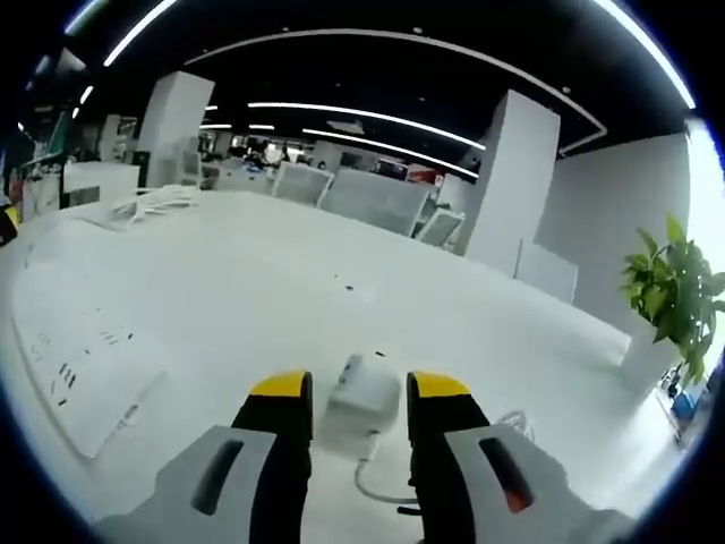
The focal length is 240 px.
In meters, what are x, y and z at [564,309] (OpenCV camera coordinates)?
(0.737, 0.142, 0.627)

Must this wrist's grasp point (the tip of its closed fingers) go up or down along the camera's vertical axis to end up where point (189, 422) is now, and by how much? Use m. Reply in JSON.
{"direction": "down", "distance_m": 0.028}

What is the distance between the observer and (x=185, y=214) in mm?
412

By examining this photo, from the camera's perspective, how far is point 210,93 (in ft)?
9.513

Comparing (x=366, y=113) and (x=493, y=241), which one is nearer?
(x=493, y=241)

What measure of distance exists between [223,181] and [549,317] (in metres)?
3.100

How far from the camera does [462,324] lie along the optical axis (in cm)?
30.9

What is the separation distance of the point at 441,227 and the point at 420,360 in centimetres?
150.5

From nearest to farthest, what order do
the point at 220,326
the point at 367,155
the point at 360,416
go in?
the point at 360,416, the point at 220,326, the point at 367,155

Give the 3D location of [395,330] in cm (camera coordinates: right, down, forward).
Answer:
(3.7, 6.4, 25.0)

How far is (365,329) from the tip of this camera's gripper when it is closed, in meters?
0.110

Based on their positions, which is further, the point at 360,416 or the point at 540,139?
the point at 540,139

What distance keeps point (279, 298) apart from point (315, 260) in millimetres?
149

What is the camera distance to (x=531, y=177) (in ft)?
6.519

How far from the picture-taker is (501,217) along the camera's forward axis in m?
2.198

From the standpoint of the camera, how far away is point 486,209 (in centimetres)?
222.2

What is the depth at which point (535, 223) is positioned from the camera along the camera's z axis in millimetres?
2105

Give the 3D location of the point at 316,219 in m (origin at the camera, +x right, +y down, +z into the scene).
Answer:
(-0.136, -0.157, 0.716)

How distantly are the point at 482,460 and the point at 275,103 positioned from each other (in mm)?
5186

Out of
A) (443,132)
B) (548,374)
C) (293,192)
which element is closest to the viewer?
(548,374)

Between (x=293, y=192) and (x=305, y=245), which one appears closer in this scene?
(x=305, y=245)

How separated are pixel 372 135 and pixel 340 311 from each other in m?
4.734

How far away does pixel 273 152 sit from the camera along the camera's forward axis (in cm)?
403.3

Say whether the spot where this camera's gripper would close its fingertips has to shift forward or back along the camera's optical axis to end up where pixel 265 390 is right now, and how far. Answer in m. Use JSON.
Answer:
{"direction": "back", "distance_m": 0.045}

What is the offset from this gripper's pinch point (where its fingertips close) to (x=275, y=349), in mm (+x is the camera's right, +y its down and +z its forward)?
(-77, 6, 43)

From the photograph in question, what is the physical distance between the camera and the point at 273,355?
0.164 metres

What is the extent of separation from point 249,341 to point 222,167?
126.20 inches
